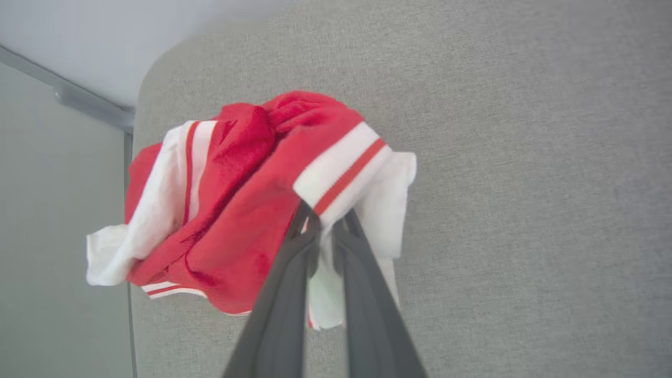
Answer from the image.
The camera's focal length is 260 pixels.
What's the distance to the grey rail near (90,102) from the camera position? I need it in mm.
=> 582 mm
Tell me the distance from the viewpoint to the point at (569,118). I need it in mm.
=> 204 mm
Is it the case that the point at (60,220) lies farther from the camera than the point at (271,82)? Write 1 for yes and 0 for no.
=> 1
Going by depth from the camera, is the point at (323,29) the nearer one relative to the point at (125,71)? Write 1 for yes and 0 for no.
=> 1
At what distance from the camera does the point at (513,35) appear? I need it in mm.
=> 232 mm
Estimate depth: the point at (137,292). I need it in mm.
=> 260 mm
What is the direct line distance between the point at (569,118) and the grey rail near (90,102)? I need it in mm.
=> 868 mm
